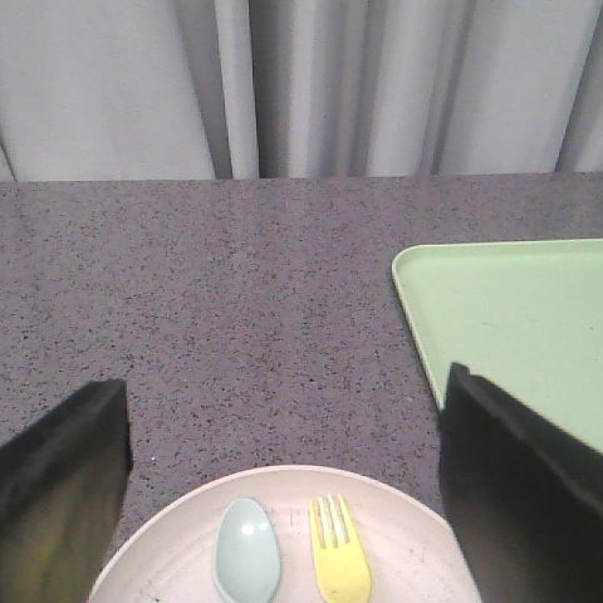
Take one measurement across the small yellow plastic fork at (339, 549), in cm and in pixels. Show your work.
True size ≈ 2.6 cm
Edge pixels: (312, 557), (362, 544)
Size in pixels = sqrt((362 - 312)^2 + (557 - 544)^2) = 52 px
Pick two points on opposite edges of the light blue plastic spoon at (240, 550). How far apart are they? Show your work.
True size ≈ 3.2 cm
Edge pixels: (215, 550), (279, 550)
Size in pixels = 279 - 215 = 64 px
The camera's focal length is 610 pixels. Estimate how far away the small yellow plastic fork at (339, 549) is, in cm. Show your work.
Distance from the camera = focal length * true size / size in pixels = 610 * 2.6 / 52 = 30.5 cm
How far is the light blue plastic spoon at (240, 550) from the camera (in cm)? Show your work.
Distance from the camera = focal length * true size / size in pixels = 610 * 3.2 / 64 = 30.5 cm
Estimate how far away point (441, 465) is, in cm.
11.2
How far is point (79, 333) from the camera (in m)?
0.440
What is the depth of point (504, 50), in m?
0.565
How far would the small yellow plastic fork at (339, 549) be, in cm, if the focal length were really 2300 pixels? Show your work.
Distance from the camera = focal length * true size / size in pixels = 2300 * 2.6 / 52 = 115.0 cm
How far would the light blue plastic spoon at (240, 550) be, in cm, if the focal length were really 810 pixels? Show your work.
Distance from the camera = focal length * true size / size in pixels = 810 * 3.2 / 64 = 40.5 cm
